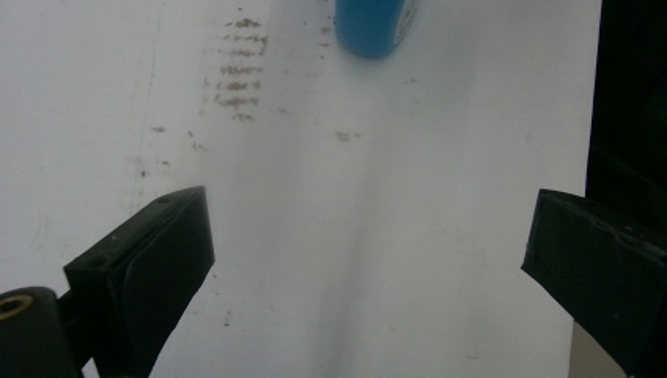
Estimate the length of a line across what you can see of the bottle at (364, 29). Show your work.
Actual size: about 4.7 cm
Opposite edges: (335, 29), (408, 29)
Apparent size = 408 - 335 = 73 px
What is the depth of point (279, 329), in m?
0.221
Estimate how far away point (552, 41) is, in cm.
23.0
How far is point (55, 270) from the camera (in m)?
0.228
